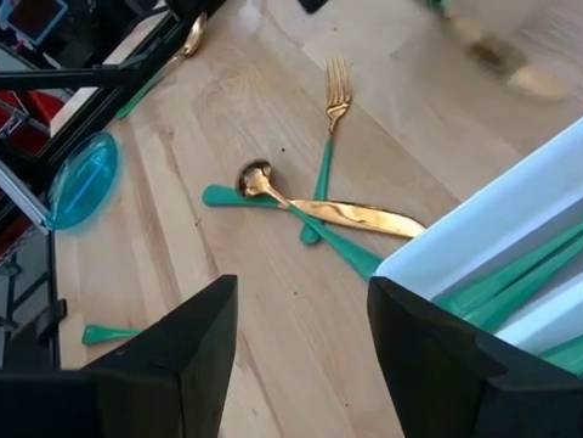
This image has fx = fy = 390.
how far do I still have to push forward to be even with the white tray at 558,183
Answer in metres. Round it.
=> 0.11 m
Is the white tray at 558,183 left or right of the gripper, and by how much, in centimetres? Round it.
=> right: 14 cm
